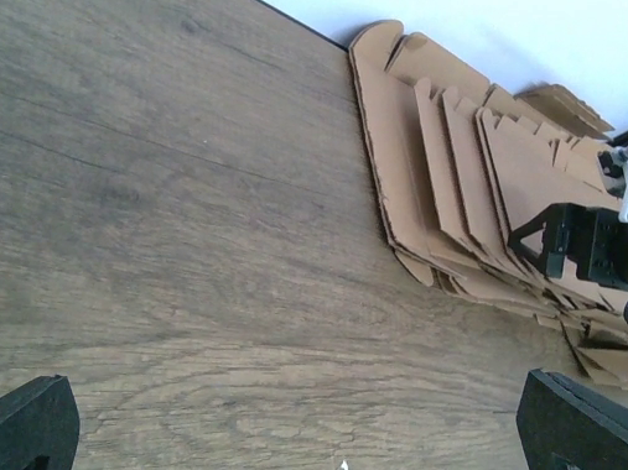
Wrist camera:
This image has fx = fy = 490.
Q: Along the optical axis, what's the offset from the surface at x=400, y=412 to the surface at x=576, y=83?
A: Approximately 35.0 centimeters.
Q: Along the optical axis, what's the offset from the table @ x=141, y=172 to the surface at x=413, y=392?
A: Approximately 7.3 centimeters.
Q: Along the optical axis, what's the offset from the surface at x=361, y=230 to the surface at x=404, y=129?
A: Approximately 11.5 centimeters.
Q: Along the optical axis, what's the offset from the surface at x=377, y=246 to the surface at x=458, y=53?
A: Approximately 20.2 centimeters.
Q: Can you measure the surface at x=404, y=129 to the table @ x=141, y=172?
A: Best guess: 33.0 centimeters.
